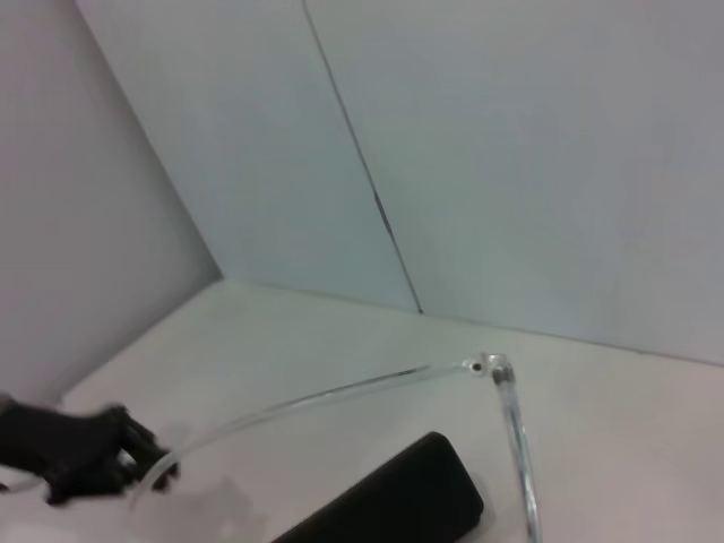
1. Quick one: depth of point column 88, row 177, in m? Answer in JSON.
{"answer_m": 0.912}
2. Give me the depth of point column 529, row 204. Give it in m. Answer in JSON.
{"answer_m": 0.582}
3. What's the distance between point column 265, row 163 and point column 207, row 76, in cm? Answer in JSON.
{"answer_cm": 11.4}
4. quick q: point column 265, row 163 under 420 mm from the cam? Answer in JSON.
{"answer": false}
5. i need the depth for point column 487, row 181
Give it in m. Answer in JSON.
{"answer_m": 0.598}
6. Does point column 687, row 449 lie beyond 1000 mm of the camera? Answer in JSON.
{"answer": false}
